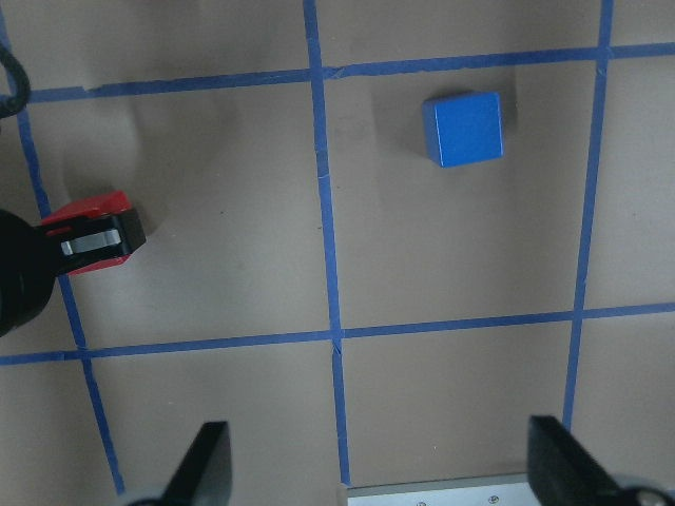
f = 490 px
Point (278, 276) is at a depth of 45.3 centimetres.
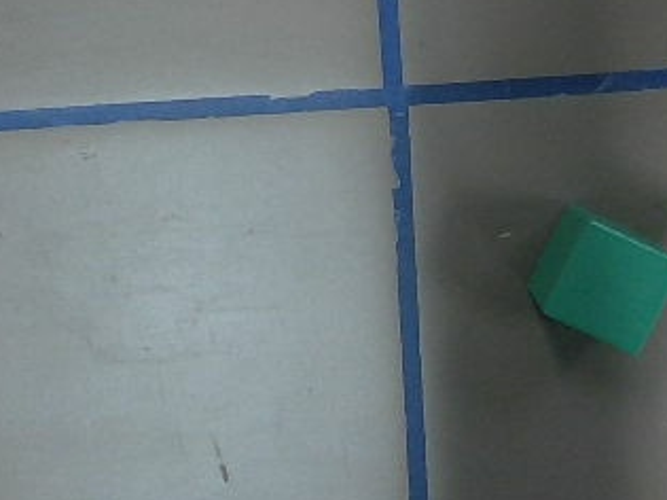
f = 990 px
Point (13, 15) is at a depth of 48.8 centimetres.
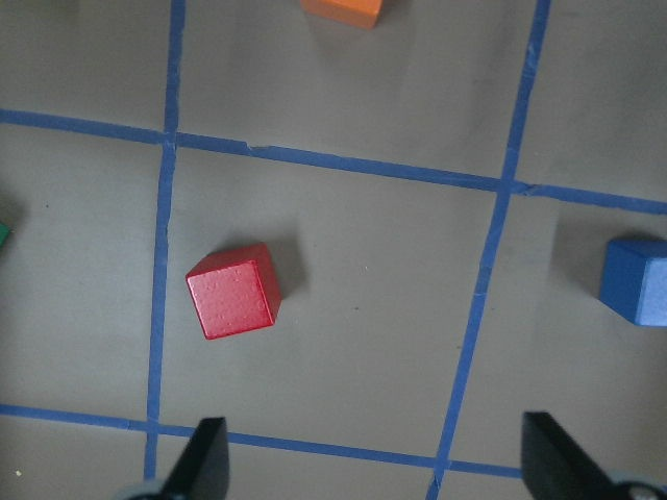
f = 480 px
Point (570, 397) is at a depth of 39.5 centimetres.
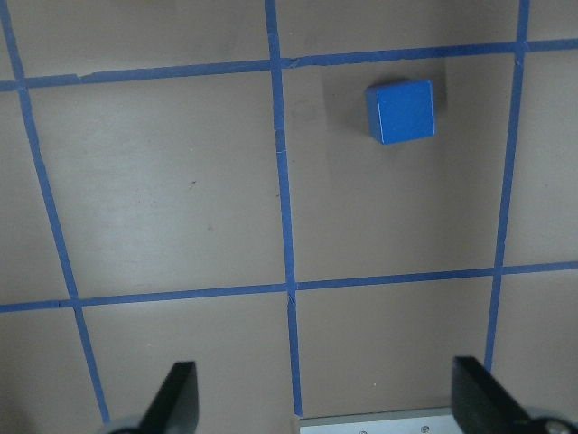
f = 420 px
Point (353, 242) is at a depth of 46.1 centimetres.
